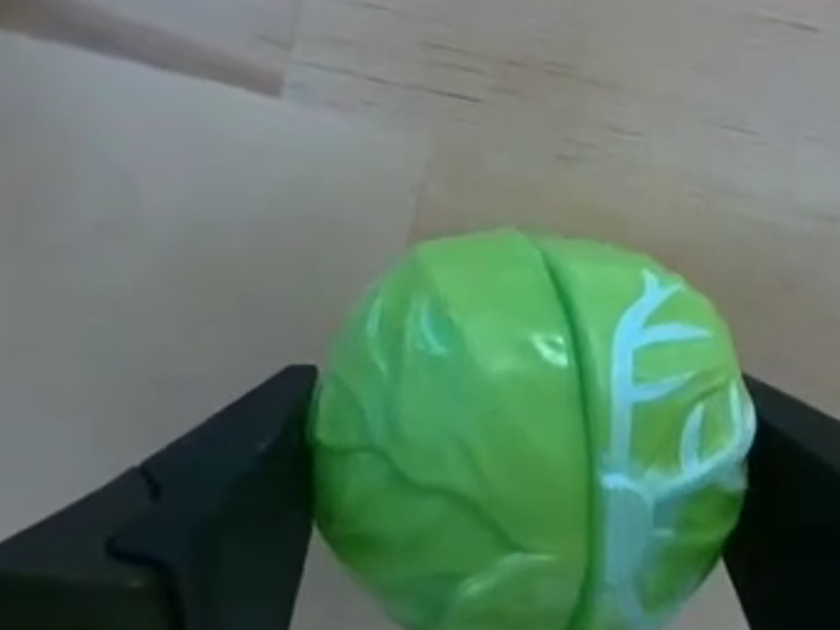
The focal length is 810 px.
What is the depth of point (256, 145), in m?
0.120
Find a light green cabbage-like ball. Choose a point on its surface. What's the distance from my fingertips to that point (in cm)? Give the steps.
Where the fingertips would meet: at (524, 409), depth ≈ 11.0 cm
Light green cabbage-like ball: at (533, 422), depth ≈ 8.4 cm
Forward = object depth − fingertip depth = 8.4 − 11.0 = -2.6 cm
Right of the fingertips ≈ -0.1 cm
Down from the fingertips ≈ -0.3 cm
Distance = √(forward² + right² + down²) = √((-2.6)² + (-0.1)² + (-0.3)²) = 2.6 cm
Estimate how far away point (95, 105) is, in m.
0.120
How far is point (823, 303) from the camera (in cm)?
11.9
